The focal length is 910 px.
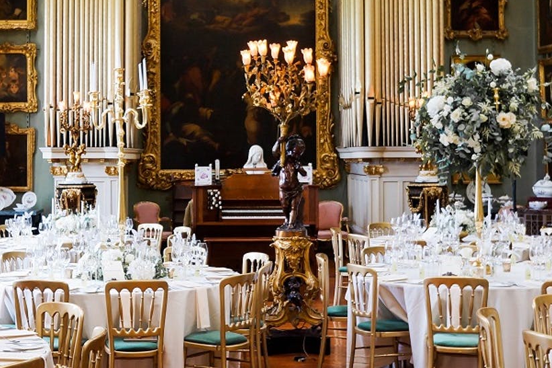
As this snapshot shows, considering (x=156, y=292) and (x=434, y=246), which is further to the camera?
(x=434, y=246)

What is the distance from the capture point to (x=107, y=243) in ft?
25.0

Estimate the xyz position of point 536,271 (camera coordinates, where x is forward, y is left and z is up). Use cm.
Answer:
(703, -191, -64)

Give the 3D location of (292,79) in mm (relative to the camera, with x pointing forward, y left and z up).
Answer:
(11399, -199, 1313)

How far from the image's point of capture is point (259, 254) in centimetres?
751

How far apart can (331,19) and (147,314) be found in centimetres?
768

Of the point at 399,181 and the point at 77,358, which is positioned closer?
the point at 77,358

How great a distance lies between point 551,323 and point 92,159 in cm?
731

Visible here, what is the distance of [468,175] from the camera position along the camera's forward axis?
326 inches

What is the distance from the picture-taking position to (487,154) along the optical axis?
7.98m

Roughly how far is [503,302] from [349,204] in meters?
6.59

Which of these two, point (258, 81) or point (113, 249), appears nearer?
point (113, 249)

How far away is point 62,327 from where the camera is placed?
4.84 meters

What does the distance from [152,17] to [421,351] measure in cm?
756

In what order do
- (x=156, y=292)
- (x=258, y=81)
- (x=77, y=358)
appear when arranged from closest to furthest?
1. (x=77, y=358)
2. (x=156, y=292)
3. (x=258, y=81)

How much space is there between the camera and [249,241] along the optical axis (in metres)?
11.1

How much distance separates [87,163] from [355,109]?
11.7ft

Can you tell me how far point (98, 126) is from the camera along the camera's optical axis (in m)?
11.5

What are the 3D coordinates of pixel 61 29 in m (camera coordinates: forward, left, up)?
(11.57, 2.79, 2.00)

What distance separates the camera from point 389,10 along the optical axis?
1206cm

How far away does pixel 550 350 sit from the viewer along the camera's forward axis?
4.28 m

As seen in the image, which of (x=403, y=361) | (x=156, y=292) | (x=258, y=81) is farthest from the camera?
(x=258, y=81)

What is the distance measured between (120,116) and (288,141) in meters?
4.31
